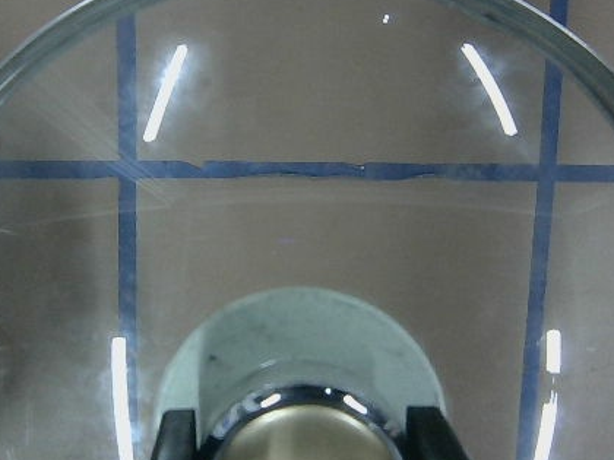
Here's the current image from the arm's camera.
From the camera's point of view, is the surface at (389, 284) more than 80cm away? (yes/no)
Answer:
No
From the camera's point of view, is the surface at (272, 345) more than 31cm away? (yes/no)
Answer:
No
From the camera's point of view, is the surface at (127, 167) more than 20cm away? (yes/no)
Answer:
Yes
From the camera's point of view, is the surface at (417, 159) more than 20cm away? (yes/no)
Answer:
Yes
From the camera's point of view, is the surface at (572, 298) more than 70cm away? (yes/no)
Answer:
No
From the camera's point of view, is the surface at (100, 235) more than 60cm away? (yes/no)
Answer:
No
